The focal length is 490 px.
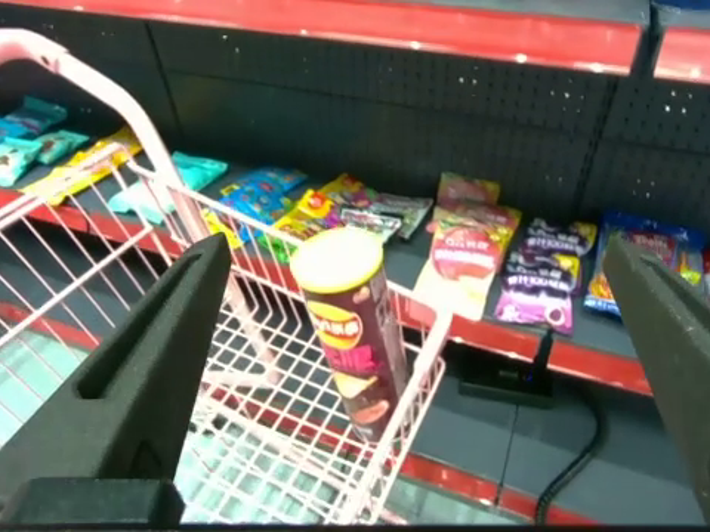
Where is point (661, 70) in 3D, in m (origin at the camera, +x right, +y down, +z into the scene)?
(0.259, -0.165, 0.386)

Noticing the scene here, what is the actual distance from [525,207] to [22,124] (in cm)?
115.6

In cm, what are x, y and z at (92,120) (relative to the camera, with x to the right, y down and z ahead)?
(-62.8, -35.1, 119.7)

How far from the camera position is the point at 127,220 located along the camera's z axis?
905 millimetres

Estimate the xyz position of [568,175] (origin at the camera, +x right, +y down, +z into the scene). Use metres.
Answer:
(0.365, -0.155, 0.792)

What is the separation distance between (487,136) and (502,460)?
617mm

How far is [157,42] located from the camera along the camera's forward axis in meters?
0.97

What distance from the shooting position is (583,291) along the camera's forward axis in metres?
0.70

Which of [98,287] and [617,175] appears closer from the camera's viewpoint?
[617,175]

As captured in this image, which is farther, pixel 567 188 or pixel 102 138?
pixel 102 138

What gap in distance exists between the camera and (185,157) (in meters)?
1.03

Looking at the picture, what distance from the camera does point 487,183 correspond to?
2.840 feet

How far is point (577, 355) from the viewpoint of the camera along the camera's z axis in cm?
63.8

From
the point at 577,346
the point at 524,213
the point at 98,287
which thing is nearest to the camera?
the point at 577,346

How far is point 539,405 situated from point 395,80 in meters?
0.70

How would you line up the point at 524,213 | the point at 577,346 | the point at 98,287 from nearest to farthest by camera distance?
the point at 577,346 < the point at 524,213 < the point at 98,287

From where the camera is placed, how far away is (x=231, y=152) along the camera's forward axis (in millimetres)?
1079

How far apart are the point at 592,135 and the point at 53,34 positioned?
1107mm

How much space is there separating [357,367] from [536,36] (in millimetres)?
333

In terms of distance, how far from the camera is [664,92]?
65.6 cm

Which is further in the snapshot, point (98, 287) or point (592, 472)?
point (98, 287)

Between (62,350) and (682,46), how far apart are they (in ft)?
5.14

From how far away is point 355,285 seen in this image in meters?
0.34
